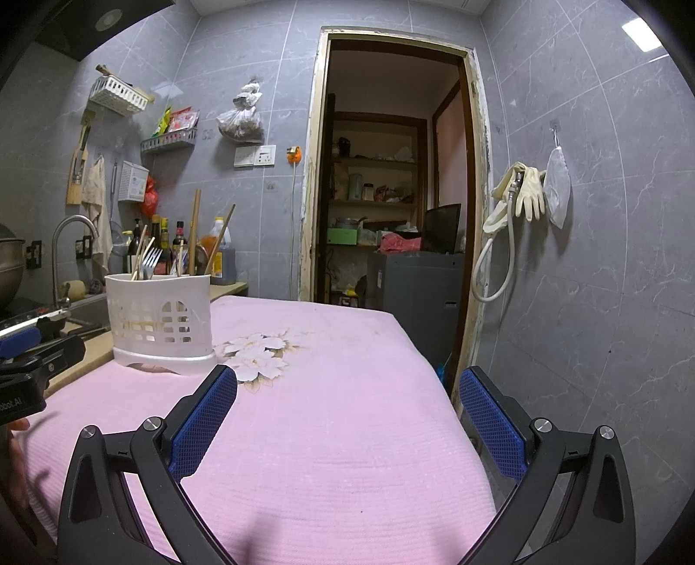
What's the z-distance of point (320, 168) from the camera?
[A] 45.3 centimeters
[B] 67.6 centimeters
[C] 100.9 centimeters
C
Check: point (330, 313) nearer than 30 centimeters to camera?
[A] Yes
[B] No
B
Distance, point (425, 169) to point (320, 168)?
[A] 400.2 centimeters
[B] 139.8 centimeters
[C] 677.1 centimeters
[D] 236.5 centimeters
B
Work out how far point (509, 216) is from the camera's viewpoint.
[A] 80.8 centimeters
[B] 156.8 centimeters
A
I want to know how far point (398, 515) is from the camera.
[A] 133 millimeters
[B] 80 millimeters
A
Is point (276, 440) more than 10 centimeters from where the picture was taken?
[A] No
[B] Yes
B
